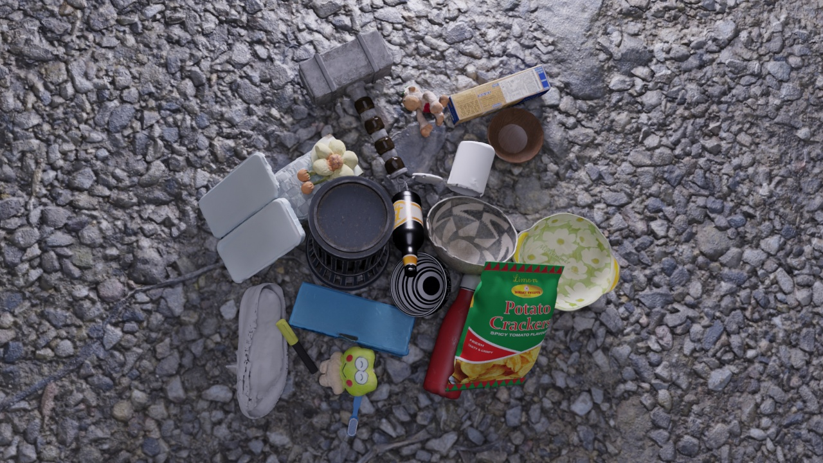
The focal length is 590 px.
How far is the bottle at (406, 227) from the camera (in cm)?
110.4
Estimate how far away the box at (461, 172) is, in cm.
116.4
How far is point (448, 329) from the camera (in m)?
1.089
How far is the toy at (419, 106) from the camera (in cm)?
117.5
